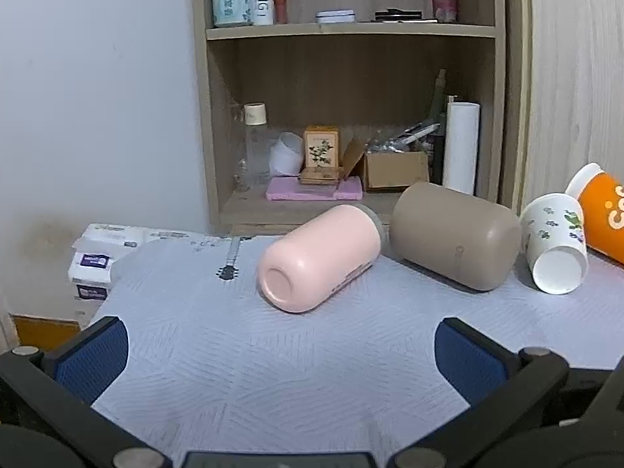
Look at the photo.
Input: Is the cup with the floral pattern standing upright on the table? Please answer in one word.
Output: No
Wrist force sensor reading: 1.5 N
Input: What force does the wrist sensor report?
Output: The wrist sensor reports a force of 1.5 N.
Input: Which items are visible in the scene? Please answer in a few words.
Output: Cups, a shelf, boxes, a bottle, gripper fingers
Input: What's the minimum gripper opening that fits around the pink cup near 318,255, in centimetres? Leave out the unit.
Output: 6.0
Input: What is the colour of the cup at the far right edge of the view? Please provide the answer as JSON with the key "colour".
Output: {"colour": "orange"}
